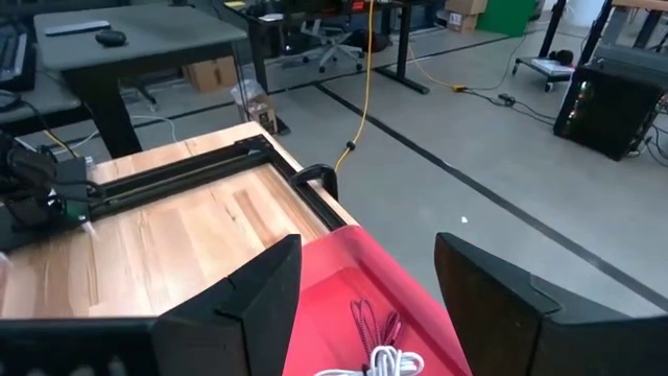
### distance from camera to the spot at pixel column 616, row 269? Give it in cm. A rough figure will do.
150 cm

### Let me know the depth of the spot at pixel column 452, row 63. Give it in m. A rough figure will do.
3.78 m

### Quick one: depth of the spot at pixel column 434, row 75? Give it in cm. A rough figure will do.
349 cm

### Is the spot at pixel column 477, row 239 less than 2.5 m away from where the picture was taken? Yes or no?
yes

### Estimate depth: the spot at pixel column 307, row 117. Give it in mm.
2758 mm

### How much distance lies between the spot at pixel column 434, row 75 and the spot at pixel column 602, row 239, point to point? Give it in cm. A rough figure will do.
234 cm

